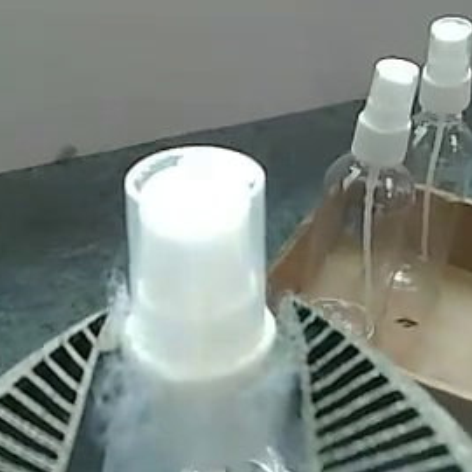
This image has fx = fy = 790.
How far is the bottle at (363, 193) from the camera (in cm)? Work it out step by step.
Actual size ≈ 4.1 cm
Edge pixels: (324, 183), (413, 206)
Size in the image = sqrt((413 - 324)^2 + (206 - 183)^2) = 92 px
Distance from the camera = focal length * actual size / size in the image = 790 * 4.1 / 92 = 35.2 cm
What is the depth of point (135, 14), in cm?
49.1
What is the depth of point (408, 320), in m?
0.403
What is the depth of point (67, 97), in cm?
49.8
